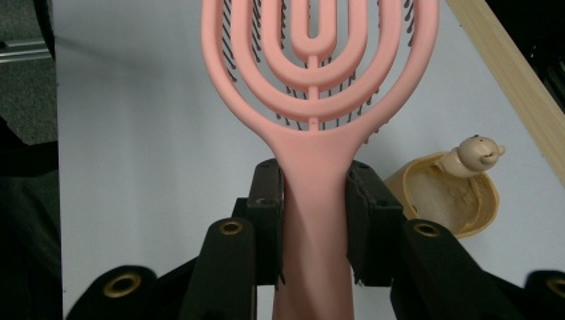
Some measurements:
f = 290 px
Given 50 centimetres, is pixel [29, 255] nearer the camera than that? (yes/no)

Yes.

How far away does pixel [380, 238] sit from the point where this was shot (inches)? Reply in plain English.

From the viewpoint of this photo, pixel [380, 238] is 2.6 inches away.

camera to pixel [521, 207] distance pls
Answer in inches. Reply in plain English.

The range from the camera to pixel [521, 207] is 12.0 inches.

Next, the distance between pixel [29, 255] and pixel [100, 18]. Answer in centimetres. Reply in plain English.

The estimated distance from pixel [100, 18] to pixel [29, 255] is 27.6 centimetres.

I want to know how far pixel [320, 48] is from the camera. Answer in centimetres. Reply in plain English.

In this image, the depth of pixel [320, 48] is roughly 7.7 centimetres.

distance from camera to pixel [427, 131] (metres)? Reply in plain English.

Looking through the camera, pixel [427, 131] is about 0.326 metres away.

